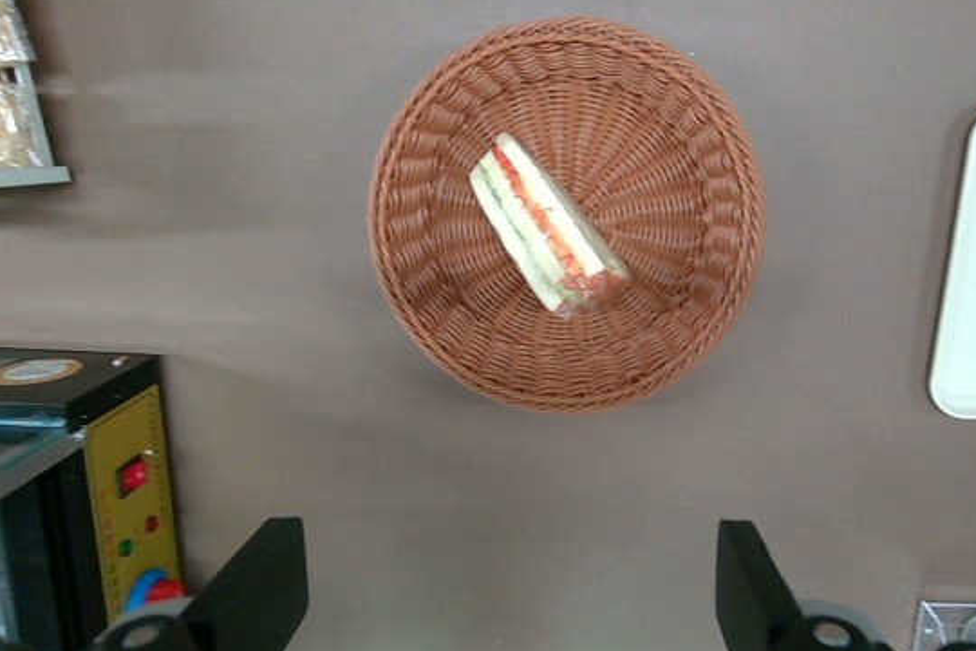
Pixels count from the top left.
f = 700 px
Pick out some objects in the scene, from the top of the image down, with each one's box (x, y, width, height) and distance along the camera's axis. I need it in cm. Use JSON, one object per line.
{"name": "brown wicker basket", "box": [369, 18, 396, 392], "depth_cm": 55.1}
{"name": "wrapped sandwich", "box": [470, 134, 159, 182], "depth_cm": 46.2}

